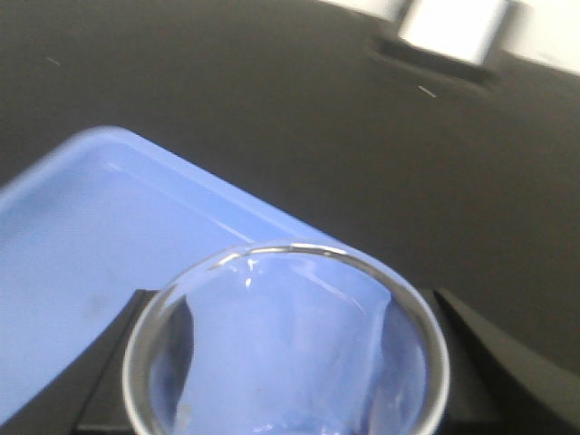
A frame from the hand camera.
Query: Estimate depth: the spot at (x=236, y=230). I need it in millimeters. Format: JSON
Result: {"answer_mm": 387}
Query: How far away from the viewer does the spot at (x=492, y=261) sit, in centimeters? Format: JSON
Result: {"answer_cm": 39}
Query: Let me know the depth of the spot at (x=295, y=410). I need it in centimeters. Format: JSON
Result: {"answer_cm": 11}
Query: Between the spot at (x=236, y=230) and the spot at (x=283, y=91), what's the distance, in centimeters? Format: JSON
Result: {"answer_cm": 20}
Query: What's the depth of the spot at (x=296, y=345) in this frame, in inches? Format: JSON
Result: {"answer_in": 5}
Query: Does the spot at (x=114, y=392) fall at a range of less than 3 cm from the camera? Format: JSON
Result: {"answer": false}
